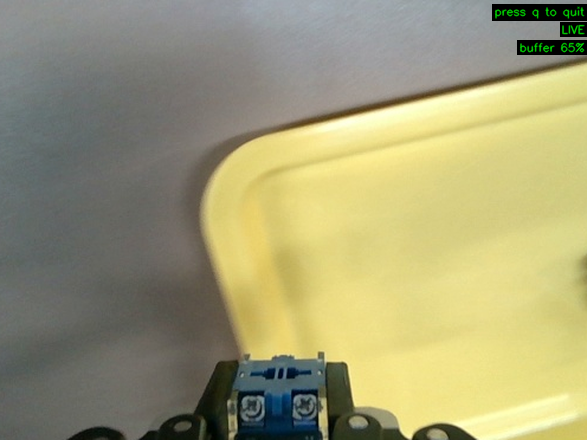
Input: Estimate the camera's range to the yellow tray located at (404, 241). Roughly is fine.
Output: Approximately 24 centimeters
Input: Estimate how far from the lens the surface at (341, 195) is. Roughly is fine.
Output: Approximately 23 centimeters
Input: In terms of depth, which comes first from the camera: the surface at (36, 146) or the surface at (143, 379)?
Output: The surface at (36, 146)
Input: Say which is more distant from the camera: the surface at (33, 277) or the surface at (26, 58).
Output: The surface at (33, 277)
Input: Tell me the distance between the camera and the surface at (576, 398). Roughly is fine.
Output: Approximately 30 centimeters
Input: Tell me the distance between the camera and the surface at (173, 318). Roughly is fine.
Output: Approximately 25 centimeters
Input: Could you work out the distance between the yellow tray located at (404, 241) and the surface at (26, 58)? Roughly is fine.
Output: Approximately 20 centimeters
